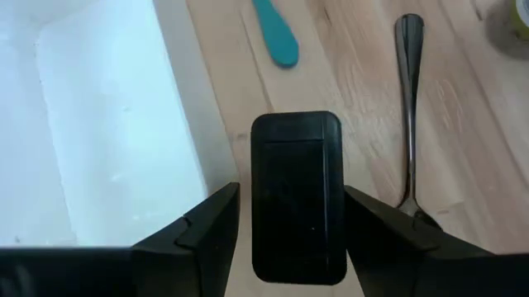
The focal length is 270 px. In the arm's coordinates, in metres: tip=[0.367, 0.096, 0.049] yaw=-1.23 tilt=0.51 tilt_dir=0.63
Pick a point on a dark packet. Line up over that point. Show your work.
Dark packet: at (298, 198)
Spot straight below the gripper: (290, 194)
Error right in the image: about 0.004 m
Error up in the image: about 0.000 m
Image right, in the arm's axes = (cos(yaw), sin(yaw)) = (cos(-1.23), sin(-1.23)) = (0.334, -0.942)
Image up, in the arm's axes = (-sin(yaw), cos(yaw)) = (0.942, 0.334)
Move = error right * image right + error up * image up = 0.004 * (0.334, -0.942) + 0.000 * (0.942, 0.334) = (0.001, -0.004) m
New position = tip + move = (0.367, 0.096) + (0.001, -0.004) = (0.368, 0.092) m
Length of the move = sqrt(0.001^2 + (-0.004)^2) = 0.004 m
Lined up already (within 0.02 m)? 0.004 < 0.02, so yes
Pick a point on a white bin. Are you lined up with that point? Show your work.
White bin: at (108, 124)
Spot straight below the gripper: (290, 194)
Error right in the image: about -0.133 m
Error up in the image: about 0.046 m
Image right, in the arm's axes = (cos(yaw), sin(yaw)) = (cos(-1.23), sin(-1.23)) = (0.334, -0.942)
Image up, in the arm's axes = (-sin(yaw), cos(yaw)) = (0.942, 0.334)
Move = error right * image right + error up * image up = -0.133 * (0.334, -0.942) + 0.046 * (0.942, 0.334) = (-0.001, 0.141) m
New position = tip + move = (0.367, 0.096) + (-0.001, 0.141) = (0.366, 0.237) m
Length of the move = sqrt((-0.001)^2 + 0.141^2) = 0.141 m
Lined up (within 0.02 m)? 0.141 >= 0.02, so no
